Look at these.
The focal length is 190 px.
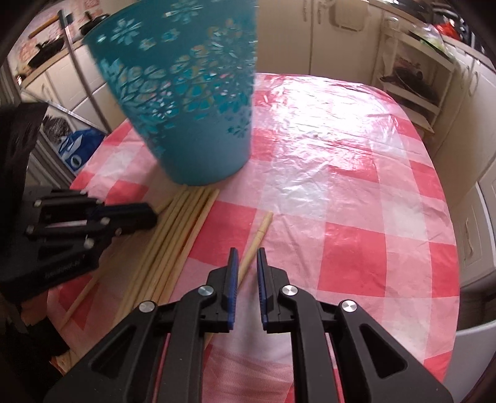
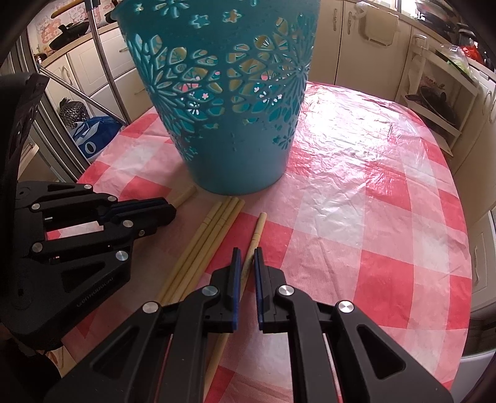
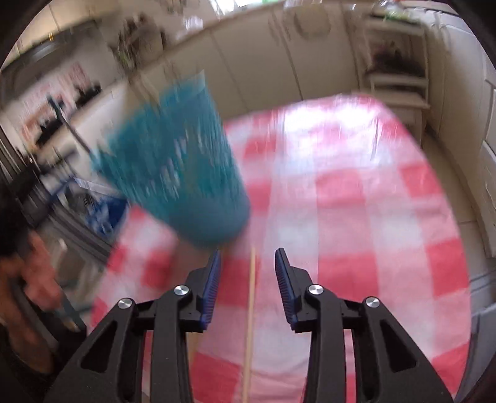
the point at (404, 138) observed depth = 8.1 inches
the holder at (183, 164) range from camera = 5.4 inches
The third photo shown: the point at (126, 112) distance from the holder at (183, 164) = 55.8 inches
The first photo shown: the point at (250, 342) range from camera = 4.1 inches
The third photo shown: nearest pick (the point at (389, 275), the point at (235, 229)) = the point at (389, 275)
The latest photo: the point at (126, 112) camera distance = 41.7 inches
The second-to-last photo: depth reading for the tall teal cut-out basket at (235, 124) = 4.0 inches
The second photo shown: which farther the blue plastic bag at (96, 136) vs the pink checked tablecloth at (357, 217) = the blue plastic bag
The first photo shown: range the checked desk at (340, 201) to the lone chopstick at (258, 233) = 3.1 inches
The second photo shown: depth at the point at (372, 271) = 4.6 inches
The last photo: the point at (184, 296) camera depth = 2.8 inches
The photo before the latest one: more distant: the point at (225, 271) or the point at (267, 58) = the point at (225, 271)
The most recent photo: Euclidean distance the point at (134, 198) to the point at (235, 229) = 4.6 inches
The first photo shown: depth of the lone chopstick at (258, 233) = 5.8 inches
